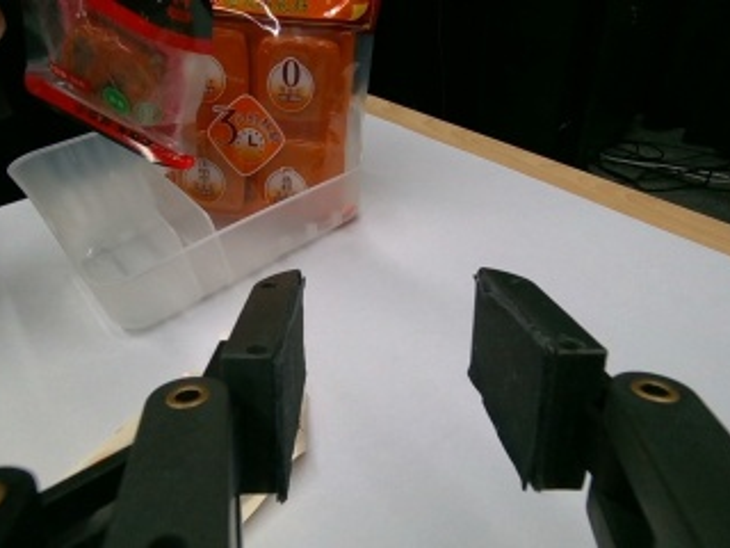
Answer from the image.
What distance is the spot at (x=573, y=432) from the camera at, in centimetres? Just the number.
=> 7.4
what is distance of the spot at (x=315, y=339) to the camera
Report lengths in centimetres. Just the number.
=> 31.8
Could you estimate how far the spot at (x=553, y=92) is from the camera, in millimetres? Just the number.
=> 1551
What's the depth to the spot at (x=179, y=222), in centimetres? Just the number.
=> 41.9
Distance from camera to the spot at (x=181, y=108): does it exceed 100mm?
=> yes
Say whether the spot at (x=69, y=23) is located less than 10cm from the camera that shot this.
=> no
